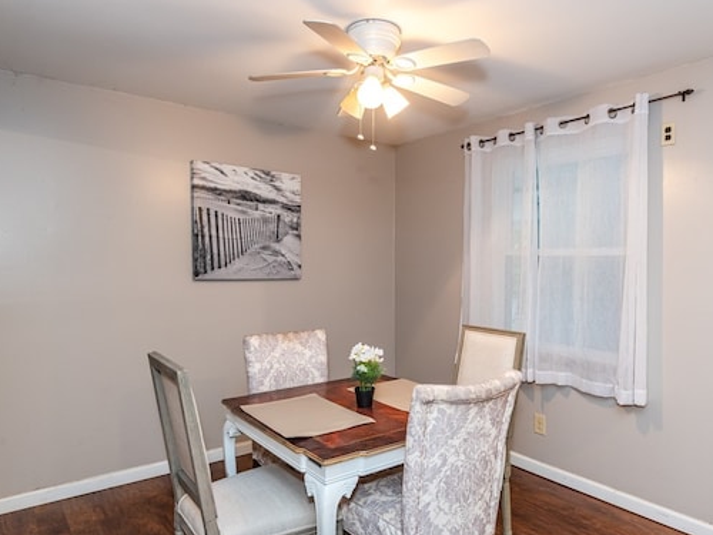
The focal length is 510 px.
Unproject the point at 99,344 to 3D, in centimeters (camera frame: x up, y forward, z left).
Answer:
(-45, 305, 149)

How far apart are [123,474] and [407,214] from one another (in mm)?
2711

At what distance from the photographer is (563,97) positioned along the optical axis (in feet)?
10.0

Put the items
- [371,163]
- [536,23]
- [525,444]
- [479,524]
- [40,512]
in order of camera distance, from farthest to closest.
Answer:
[371,163] → [525,444] → [40,512] → [536,23] → [479,524]

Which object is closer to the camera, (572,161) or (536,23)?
(536,23)

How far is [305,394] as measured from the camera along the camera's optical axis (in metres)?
2.39

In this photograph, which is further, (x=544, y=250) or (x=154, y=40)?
(x=544, y=250)

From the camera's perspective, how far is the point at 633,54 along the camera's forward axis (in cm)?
244

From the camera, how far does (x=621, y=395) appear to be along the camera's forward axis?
8.73ft

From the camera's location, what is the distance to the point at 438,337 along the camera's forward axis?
3.94 m

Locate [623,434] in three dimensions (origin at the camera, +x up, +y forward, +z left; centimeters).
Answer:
(-92, 276, -148)

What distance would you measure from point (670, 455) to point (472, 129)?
237 cm

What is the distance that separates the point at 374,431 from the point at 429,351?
7.28 ft

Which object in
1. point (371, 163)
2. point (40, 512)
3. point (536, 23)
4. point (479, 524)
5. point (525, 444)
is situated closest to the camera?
point (479, 524)

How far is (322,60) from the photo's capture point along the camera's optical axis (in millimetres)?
2539

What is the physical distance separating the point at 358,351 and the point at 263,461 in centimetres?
78

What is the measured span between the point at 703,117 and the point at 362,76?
1.69 metres

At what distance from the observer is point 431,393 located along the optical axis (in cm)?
147

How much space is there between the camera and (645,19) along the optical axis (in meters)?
2.08

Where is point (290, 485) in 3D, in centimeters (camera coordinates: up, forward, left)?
(-83, 194, 25)

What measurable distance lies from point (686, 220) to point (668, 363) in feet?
2.40

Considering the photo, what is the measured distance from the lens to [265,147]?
144 inches

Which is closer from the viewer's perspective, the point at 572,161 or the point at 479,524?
the point at 479,524
